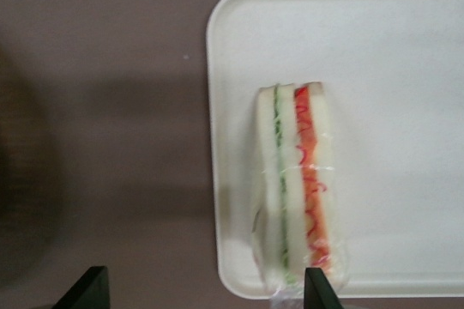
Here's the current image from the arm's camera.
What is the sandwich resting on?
A white tray
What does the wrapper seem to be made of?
It seems to be made of clear plastic.
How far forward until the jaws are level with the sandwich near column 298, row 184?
The along-axis distance from the fingertips to the sandwich near column 298, row 184 works out to 2.5 inches.
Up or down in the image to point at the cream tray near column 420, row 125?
In the wrist camera frame, the gripper points at the cream tray near column 420, row 125 by going up.
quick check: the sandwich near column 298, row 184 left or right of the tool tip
The sandwich near column 298, row 184 lies to the gripper's right.
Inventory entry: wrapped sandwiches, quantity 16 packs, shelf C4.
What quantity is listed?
16 packs
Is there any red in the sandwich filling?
Yes, part of the filling is red.
